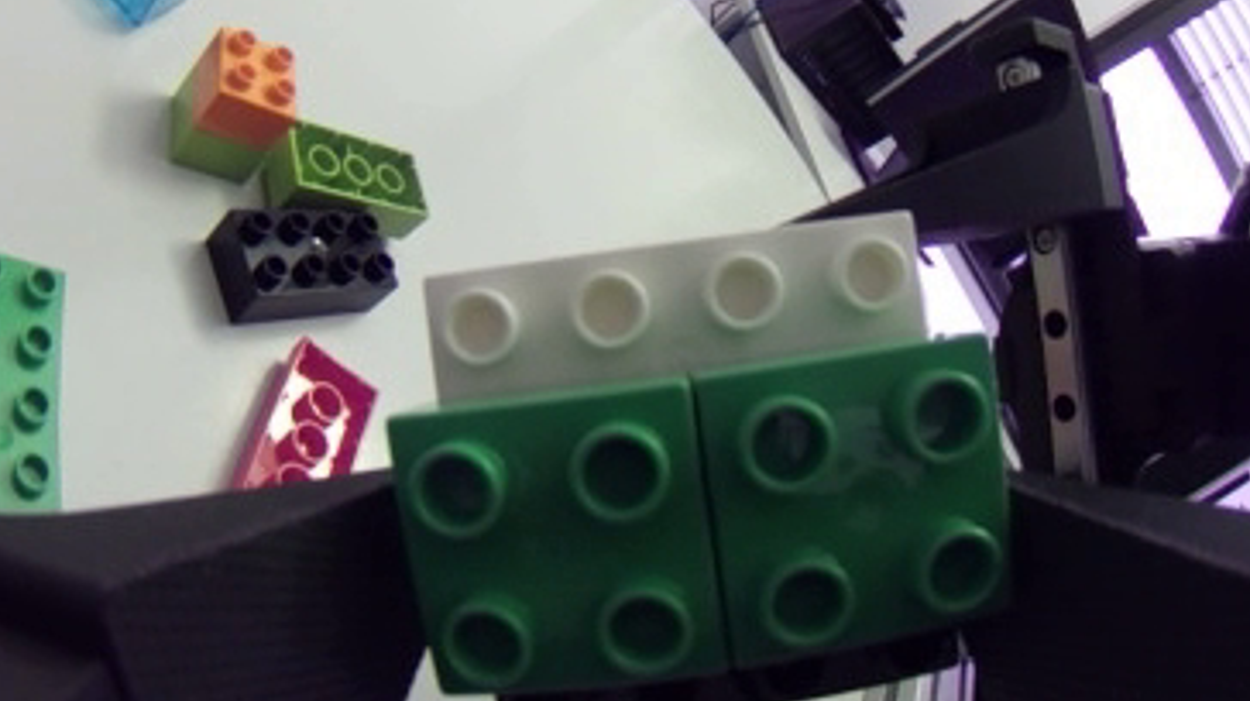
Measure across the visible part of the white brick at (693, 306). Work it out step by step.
Actual size ≈ 5.9 cm
Opposite edges: (430, 343), (920, 275)
Size in the image = √((920 − 430)² + (343 − 275)²) = 495 px
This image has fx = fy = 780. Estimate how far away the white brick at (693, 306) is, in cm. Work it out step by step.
Distance = focal length × actual size ÷ size in the image = 780 × 5.9 ÷ 495 = 9.3 cm
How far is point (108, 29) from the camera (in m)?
0.21
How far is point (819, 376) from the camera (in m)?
0.08
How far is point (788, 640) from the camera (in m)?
0.07
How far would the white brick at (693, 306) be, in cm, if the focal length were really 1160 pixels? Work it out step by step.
Distance = focal length × actual size ÷ size in the image = 1160 × 5.9 ÷ 495 = 13.8 cm
